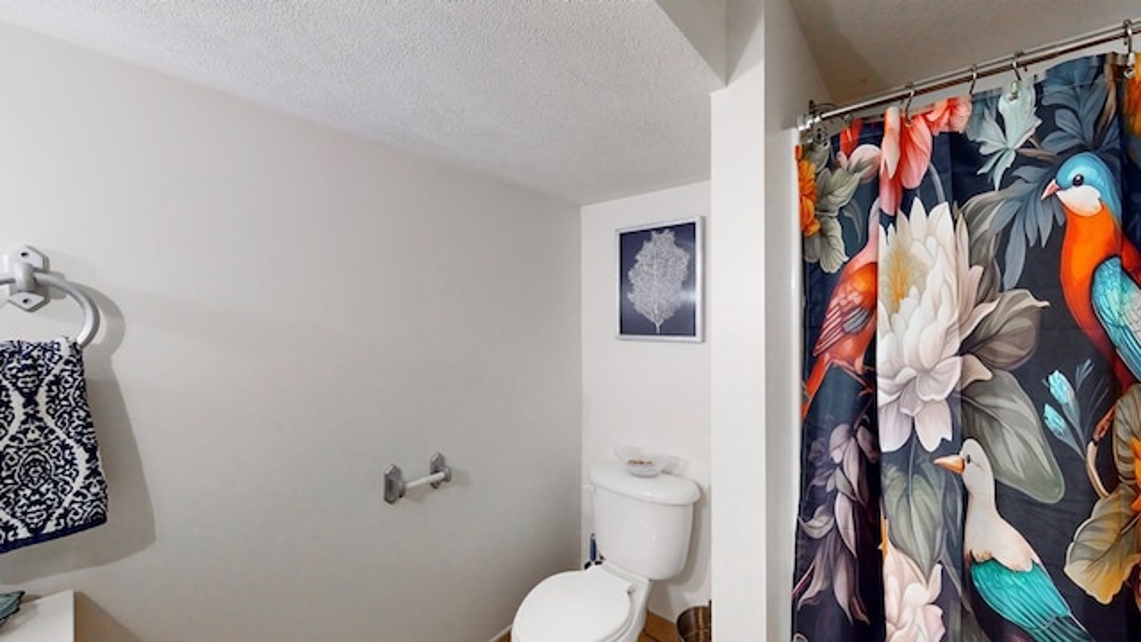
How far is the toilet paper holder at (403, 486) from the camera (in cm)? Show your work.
Opposite edges: (383, 491), (450, 467)
True size ≈ 24.7 cm
Size in the image = √((450 - 383)² + (491 - 467)²) = 71 px
Focal length ≈ 430 px
Distance from the camera = focal length · true size / size in the image = 430 · 24.7 / 71 = 149.6 cm
